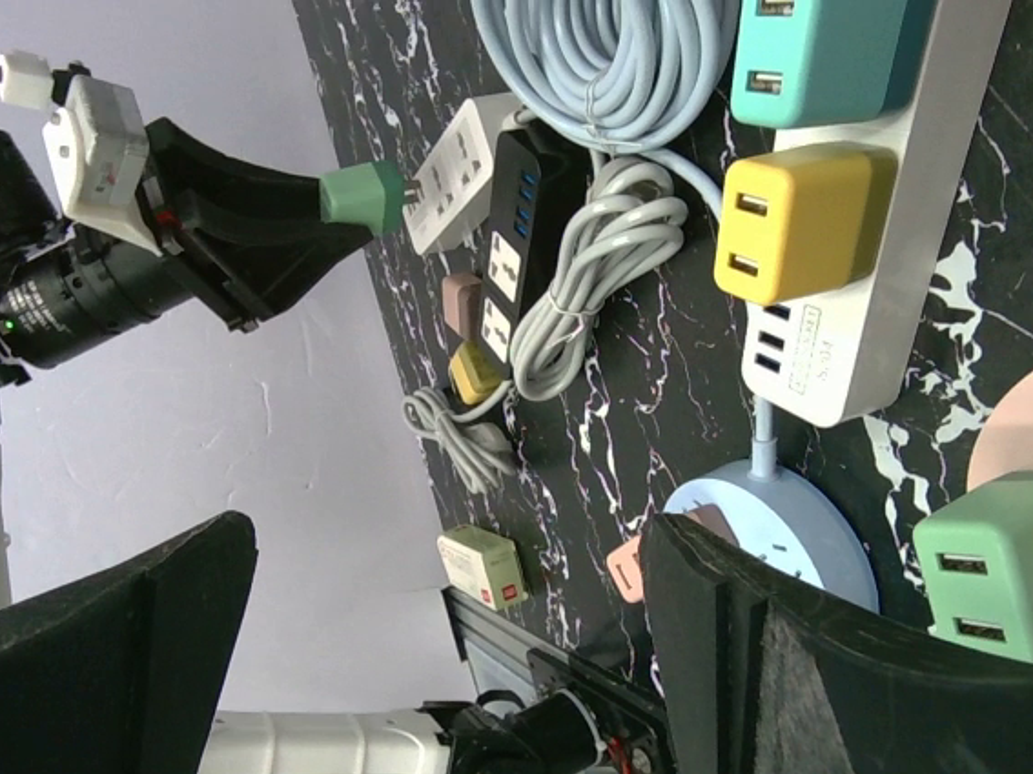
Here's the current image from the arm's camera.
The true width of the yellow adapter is 51 millimetres.
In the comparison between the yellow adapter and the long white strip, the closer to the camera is the yellow adapter.
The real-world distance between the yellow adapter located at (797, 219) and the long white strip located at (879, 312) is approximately 60 millimetres.
